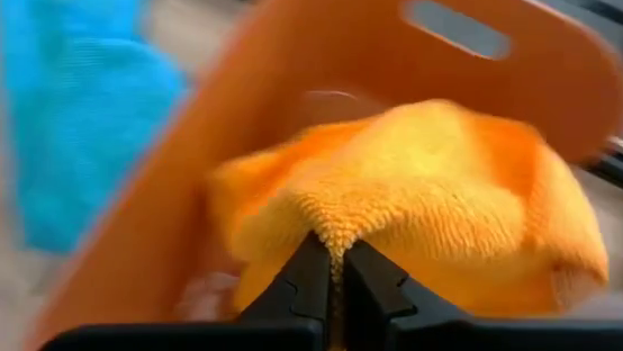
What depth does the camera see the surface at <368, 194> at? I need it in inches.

4.1 in

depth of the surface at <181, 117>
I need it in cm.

15.4 cm

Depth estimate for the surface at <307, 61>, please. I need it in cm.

24.8 cm

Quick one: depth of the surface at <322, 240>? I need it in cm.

9.6 cm

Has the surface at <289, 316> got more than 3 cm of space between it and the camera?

yes

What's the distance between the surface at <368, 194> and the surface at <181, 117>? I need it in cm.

9.2 cm

